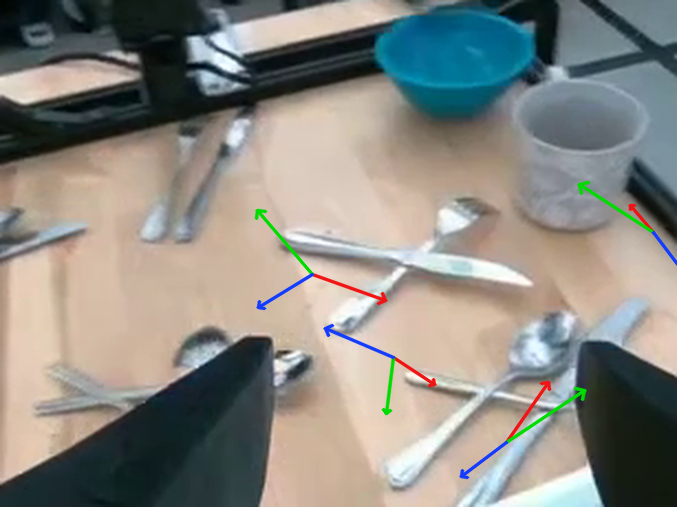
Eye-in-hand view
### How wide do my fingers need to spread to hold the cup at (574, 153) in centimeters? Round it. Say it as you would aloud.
Nine centimetres

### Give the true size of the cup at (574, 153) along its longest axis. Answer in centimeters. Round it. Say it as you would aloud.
Thirteen centimetres

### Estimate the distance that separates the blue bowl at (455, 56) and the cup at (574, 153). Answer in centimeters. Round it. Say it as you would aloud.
Twenty-six centimetres

